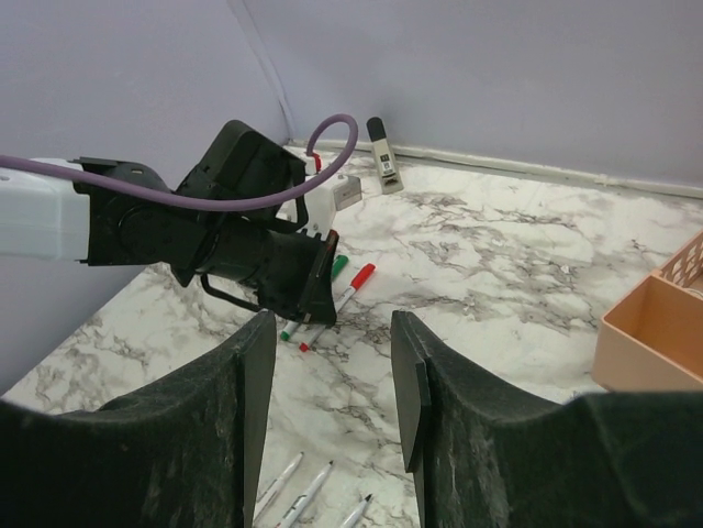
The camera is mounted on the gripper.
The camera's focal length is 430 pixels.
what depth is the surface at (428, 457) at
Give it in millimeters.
80 mm
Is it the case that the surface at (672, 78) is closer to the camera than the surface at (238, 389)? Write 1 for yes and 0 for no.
0
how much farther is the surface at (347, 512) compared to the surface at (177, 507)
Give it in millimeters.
302 mm
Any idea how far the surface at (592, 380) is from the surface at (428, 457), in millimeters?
372 mm
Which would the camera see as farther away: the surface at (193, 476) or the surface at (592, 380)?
The surface at (592, 380)
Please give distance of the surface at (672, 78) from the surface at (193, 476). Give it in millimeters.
579 mm
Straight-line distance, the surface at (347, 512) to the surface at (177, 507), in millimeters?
349 mm
